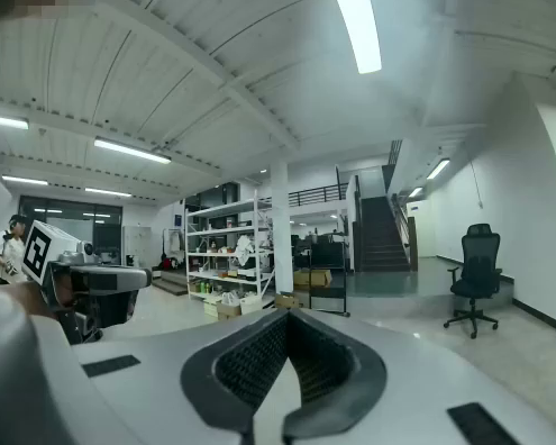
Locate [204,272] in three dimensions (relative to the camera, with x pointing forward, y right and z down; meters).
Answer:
(3.213, -1.467, 0.988)

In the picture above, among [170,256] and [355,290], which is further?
[170,256]

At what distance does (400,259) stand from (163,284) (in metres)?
6.423

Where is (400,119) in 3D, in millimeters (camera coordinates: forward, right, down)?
(1914, 1755, -1527)

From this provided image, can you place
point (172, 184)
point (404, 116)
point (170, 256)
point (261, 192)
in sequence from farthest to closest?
point (261, 192)
point (170, 256)
point (172, 184)
point (404, 116)

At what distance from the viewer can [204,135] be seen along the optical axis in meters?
2.432

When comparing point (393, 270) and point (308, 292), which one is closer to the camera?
point (308, 292)

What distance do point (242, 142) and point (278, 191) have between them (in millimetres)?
1051

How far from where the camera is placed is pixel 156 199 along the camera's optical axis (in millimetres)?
5478

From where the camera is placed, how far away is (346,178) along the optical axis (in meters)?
8.551

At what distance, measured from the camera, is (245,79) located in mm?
1510

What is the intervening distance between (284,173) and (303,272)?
1.851 m

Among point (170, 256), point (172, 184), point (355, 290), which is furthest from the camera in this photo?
point (170, 256)

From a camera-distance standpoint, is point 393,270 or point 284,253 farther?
point 393,270

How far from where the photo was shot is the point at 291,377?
50.94 inches

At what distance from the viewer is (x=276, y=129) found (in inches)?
86.34

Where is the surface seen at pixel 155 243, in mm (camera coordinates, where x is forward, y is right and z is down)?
(5421, -4388, 713)

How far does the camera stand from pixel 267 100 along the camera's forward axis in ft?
6.024

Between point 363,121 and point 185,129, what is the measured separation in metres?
2.623

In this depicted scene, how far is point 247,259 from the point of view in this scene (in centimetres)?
257.5

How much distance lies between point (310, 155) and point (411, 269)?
3.334 meters

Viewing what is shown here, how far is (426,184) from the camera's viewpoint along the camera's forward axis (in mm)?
4406

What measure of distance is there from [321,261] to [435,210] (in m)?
3.959
